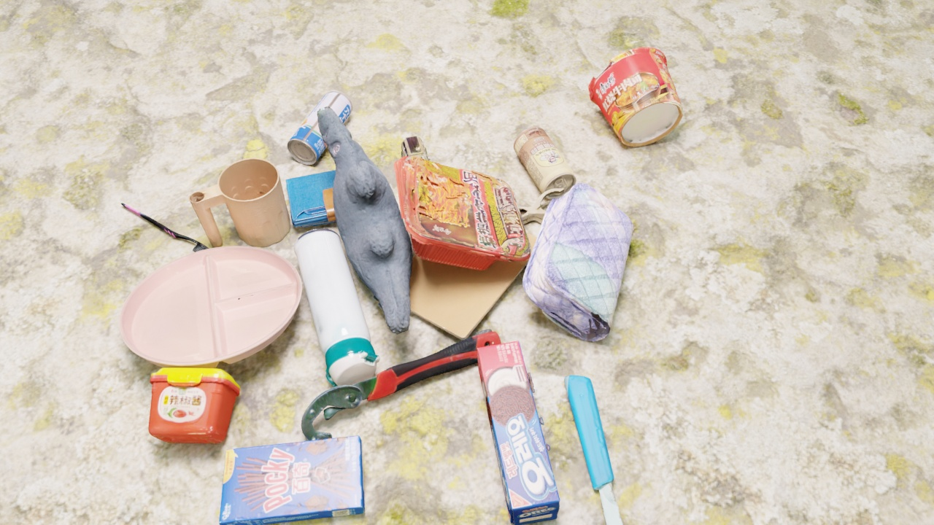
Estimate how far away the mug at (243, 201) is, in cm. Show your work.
Opposite edges: (190, 201), (285, 201)
Actual size across the line of sight ~ 13.7 cm
Size in the image = 285 - 190 = 95 px
Focal length ~ 670 px
Distance = focal length * actual size / size in the image = 670 * 13.7 / 95 = 96.6 cm
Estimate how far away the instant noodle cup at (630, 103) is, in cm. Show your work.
Opposite edges: (614, 57), (667, 134)
Actual size across the line of sight ~ 15.4 cm
Size in the image = sqrt((667 - 614)**2 + (134 - 57)**2) = 93 px
Distance = focal length * actual size / size in the image = 670 * 15.4 / 93 = 110.9 cm
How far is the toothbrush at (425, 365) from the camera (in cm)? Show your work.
Opposite edges: (368, 394), (500, 342)
Actual size across the line of sight ~ 18.3 cm
Size in the image = sqrt((500 - 368)**2 + (394 - 342)**2) = 142 px
Distance = focal length * actual size / size in the image = 670 * 18.3 / 142 = 86.3 cm
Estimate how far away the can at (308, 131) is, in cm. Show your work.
Opposite edges: (342, 94), (296, 161)
Actual size across the line of sight ~ 13.5 cm
Size in the image = sqrt((342 - 296)**2 + (161 - 94)**2) = 81 px
Distance = focal length * actual size / size in the image = 670 * 13.5 / 81 = 111.7 cm
